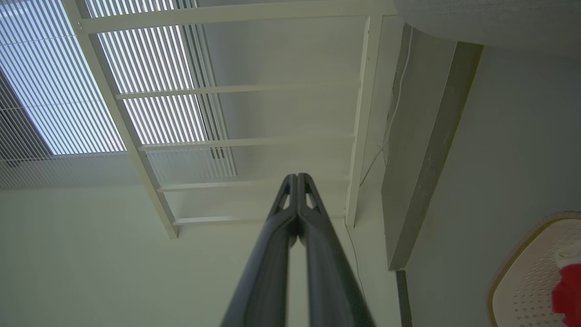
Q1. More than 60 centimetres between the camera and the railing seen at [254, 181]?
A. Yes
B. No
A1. A

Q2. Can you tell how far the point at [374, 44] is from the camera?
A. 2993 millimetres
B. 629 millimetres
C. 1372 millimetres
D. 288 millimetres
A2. B

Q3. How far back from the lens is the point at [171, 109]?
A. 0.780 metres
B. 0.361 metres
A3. A

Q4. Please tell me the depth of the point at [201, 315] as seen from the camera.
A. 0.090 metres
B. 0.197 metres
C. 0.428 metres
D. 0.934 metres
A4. D

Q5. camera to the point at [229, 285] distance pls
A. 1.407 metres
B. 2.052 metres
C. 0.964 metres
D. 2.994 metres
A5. C

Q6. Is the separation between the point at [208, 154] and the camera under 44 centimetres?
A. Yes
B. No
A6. B

